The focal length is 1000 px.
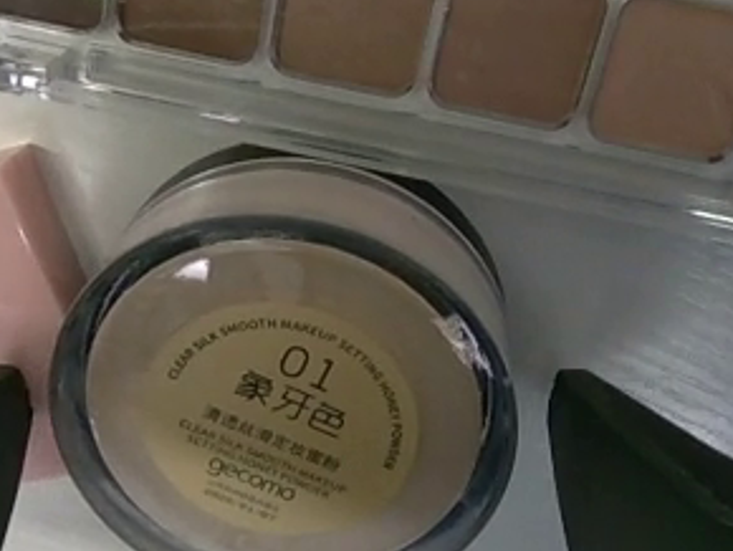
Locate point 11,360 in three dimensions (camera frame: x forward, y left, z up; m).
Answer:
(0.152, 0.055, -0.013)

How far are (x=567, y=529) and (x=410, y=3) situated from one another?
76mm

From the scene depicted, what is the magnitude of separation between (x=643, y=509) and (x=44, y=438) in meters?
0.10

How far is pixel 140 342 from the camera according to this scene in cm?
11.9

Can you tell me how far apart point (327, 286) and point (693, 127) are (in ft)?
0.18

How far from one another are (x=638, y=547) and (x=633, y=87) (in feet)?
0.19

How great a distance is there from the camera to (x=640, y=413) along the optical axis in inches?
4.86

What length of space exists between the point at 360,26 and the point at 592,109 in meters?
0.03

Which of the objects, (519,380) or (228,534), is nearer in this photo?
(228,534)

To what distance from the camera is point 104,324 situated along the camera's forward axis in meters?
0.12

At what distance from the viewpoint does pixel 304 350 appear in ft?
0.38

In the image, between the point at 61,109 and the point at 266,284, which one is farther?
the point at 61,109

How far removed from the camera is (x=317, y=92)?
13.2 centimetres

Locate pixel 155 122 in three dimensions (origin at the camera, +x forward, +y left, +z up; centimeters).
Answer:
(13.7, 2.9, 2.1)

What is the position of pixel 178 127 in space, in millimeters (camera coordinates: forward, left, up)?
(137, 26, 21)

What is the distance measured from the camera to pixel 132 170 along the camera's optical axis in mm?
141

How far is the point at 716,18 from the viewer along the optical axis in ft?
0.40

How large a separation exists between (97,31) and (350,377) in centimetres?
5.7

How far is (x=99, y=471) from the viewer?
0.13 meters

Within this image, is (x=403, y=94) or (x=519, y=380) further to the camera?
(x=519, y=380)

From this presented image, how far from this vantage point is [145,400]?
0.399 feet
